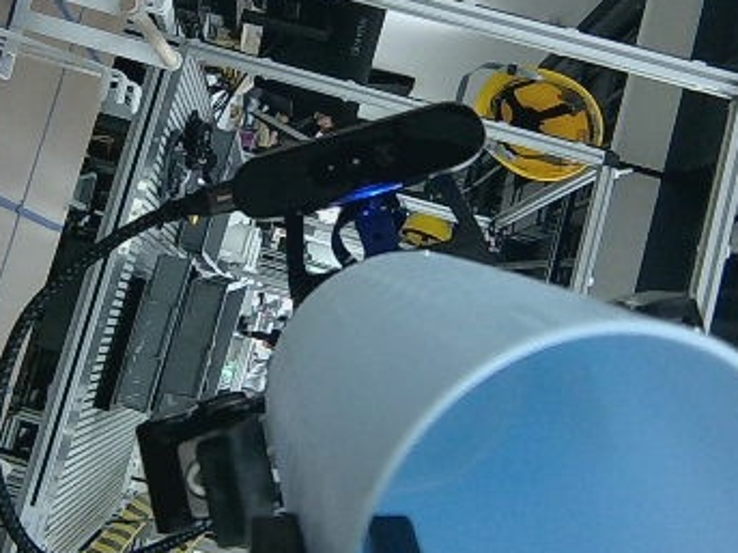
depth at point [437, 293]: 180 mm.
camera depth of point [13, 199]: 1145 mm.
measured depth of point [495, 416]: 228 mm.
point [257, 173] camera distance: 335 mm.
